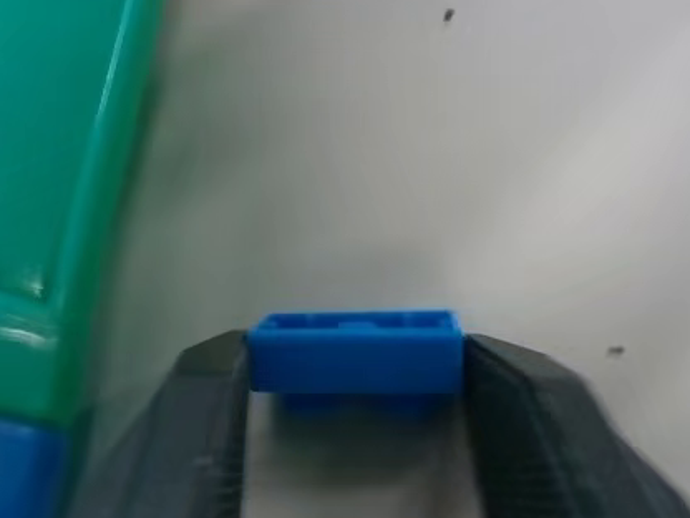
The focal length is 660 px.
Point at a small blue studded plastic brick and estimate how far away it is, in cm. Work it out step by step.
Position in the image: (355, 352)
Edges: (354, 311), (356, 409)
Apparent span = sqrt((356 - 354)**2 + (409 - 311)**2) = 98 px
Actual span ~ 1.6 cm
Depth = focal length * actual span / apparent span = 660 * 1.6 / 98 = 10.8 cm
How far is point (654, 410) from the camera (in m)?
0.092
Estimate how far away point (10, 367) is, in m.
0.086
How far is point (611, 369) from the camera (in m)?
0.096
